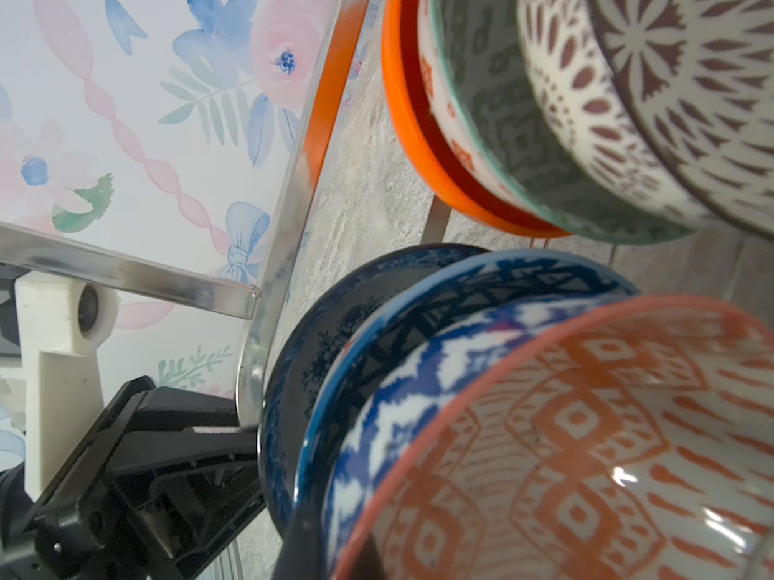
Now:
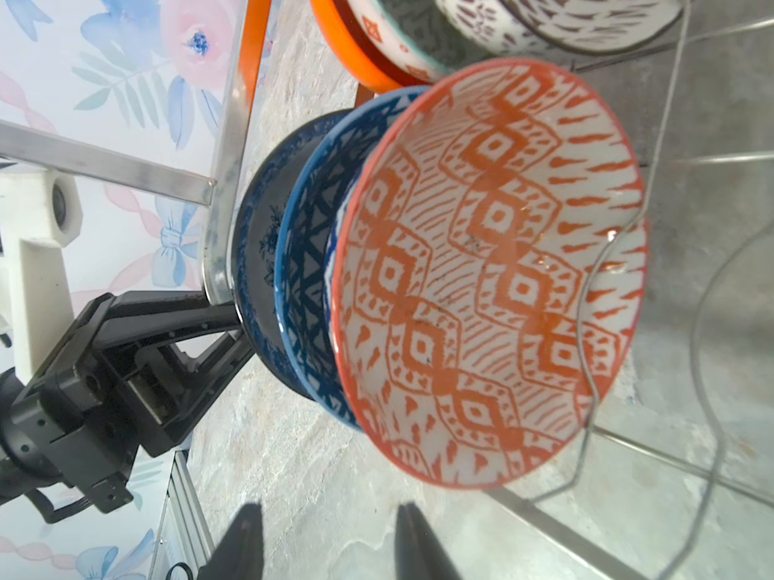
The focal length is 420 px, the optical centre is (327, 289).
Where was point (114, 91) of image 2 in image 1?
[198, 106]
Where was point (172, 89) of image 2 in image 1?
[254, 107]
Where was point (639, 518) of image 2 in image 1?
out of view
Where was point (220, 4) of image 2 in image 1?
[310, 22]
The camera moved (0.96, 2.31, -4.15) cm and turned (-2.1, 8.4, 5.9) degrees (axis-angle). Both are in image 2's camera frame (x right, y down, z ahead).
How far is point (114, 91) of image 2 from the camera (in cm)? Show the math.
Match in image 1: (198, 106)
Lens distortion: small, but non-square pixels can throw off triangulation
Estimated depth: about 53.7 cm
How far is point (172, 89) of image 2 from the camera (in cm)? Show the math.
Match in image 1: (254, 107)
Lens distortion: small, but non-square pixels can throw off triangulation
Estimated depth: about 57.0 cm
